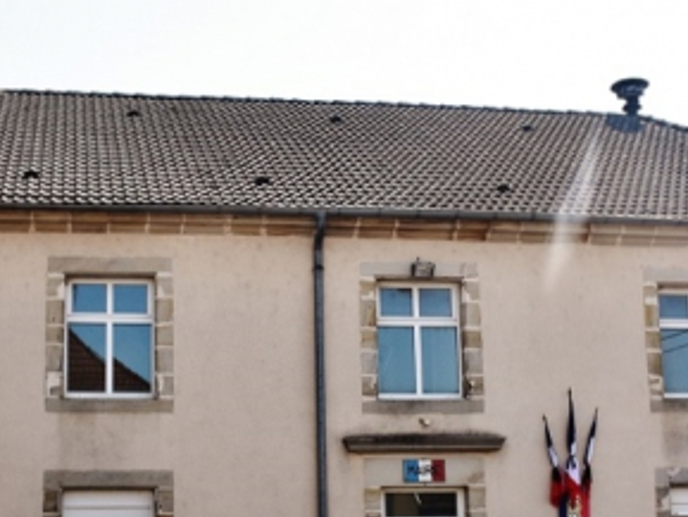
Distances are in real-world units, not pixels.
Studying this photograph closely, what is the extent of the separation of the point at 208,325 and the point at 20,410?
219cm

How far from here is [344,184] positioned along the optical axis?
1538cm

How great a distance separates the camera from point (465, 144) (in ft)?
57.8

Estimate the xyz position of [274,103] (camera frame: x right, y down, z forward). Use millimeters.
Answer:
(-979, -2171, 18765)

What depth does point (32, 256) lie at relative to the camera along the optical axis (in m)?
14.0

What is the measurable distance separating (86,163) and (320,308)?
337 centimetres

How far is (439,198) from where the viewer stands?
15.3 metres

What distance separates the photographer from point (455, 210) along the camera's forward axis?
14907 mm

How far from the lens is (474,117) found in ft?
62.4

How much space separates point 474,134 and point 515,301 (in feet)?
12.7

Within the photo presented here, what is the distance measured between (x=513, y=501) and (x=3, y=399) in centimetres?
557

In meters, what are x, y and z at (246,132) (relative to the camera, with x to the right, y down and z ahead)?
(-1.27, -1.63, 17.27)

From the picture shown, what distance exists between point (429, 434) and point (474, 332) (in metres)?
1.33

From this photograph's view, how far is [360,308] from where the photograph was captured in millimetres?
14589

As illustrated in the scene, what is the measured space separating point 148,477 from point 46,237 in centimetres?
282

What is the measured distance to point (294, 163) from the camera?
16.1 metres

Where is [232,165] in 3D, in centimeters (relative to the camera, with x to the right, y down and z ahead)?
(-134, -110, 1578)

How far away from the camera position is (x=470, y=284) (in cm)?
1492
